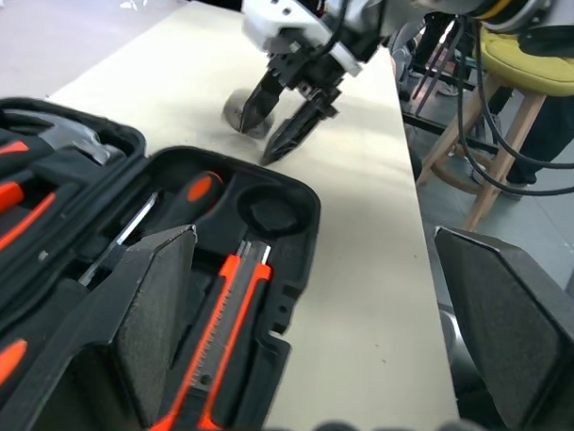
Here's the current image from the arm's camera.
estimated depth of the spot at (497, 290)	75 mm
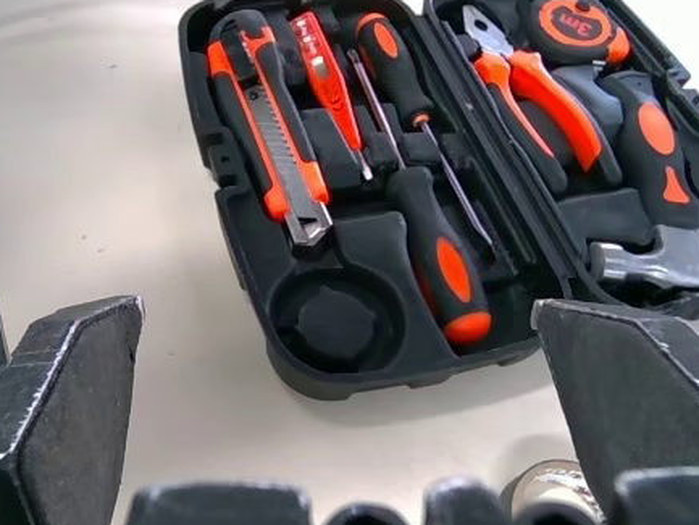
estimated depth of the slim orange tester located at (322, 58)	357 mm
